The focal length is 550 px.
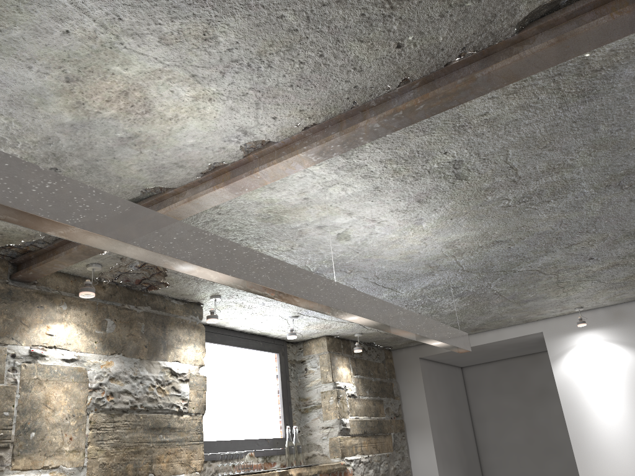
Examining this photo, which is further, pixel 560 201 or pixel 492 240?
pixel 492 240

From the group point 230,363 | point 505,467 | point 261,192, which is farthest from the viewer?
point 505,467

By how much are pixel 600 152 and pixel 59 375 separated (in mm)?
2659

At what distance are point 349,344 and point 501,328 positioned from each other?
1.56 meters

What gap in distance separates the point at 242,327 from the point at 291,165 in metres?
2.73

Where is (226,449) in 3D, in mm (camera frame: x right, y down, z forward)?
(-662, 1543, 4006)

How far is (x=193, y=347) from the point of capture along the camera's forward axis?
3512 mm

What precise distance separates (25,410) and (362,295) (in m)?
1.63

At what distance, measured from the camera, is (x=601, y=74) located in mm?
1743

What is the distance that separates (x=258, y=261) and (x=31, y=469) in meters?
1.63

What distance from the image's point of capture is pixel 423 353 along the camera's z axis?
5879 millimetres

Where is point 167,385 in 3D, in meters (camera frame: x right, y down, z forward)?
(-0.88, 0.87, 3.23)

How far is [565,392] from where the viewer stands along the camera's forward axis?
5.04m

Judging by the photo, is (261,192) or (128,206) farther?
(261,192)

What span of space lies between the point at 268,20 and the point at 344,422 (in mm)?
4011

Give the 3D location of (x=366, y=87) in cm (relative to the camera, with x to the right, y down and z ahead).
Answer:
(15, -46, 169)

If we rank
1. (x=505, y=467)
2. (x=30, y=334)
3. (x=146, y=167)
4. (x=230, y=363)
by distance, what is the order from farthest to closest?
1. (x=505, y=467)
2. (x=230, y=363)
3. (x=30, y=334)
4. (x=146, y=167)

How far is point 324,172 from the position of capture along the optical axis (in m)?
2.15

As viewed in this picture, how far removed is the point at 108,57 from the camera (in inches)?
57.3

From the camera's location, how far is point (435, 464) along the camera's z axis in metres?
5.50

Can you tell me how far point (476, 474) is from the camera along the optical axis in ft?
20.8

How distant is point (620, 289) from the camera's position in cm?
449

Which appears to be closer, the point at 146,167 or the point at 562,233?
the point at 146,167
